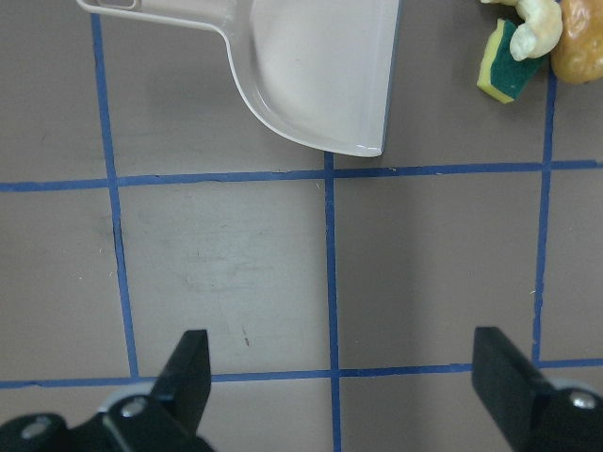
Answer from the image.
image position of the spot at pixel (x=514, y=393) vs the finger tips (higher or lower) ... lower
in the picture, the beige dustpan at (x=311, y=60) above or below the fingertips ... above
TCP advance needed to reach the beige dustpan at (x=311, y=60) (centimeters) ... 33.5
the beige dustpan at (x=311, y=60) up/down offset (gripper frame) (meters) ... up: 0.144
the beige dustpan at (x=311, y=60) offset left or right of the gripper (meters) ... left: 0.017
